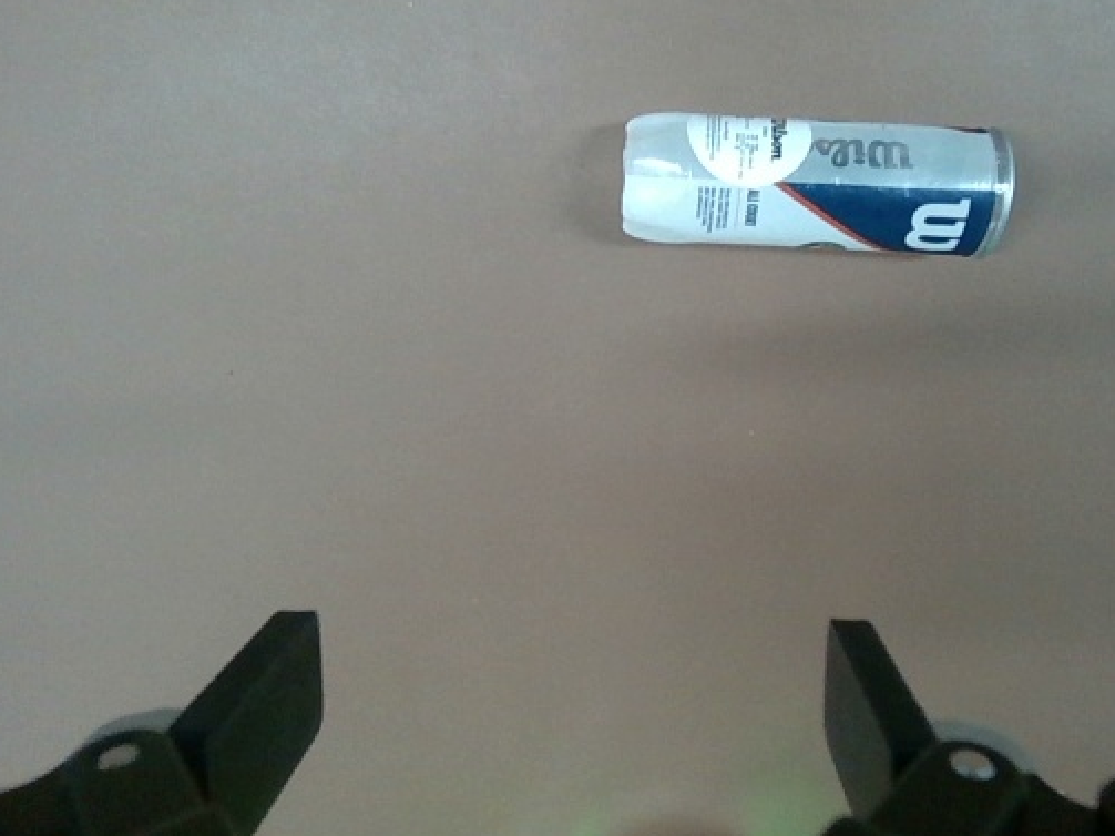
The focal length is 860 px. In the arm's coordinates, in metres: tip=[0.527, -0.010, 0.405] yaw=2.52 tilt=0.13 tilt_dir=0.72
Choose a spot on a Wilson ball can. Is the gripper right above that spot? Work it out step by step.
Wilson ball can: at (816, 185)
Where the gripper would land: (632, 302)
Gap right in the picture ≈ 0.105 m
Gap up in the picture ≈ 0.077 m
Picture right, in the arm's axes = (cos(yaw), sin(yaw)) = (cos(2.52), sin(2.52)) = (-0.813, 0.582)
Picture up, in the arm's axes = (-sin(yaw), cos(yaw)) = (-0.582, -0.813)
Move = gap right × picture right + gap up × picture up = 0.105 × (-0.813, 0.582) + 0.077 × (-0.582, -0.813) = (-0.130, -0.001) m
Goal = tip + move = (0.527, -0.010) + (-0.130, -0.001) = (0.397, -0.011) m
Length of the move = √((-0.130)² + (-0.001)²) = 0.130 m
Lined up (within 0.02 m)? 0.130 ≥ 0.02, so no
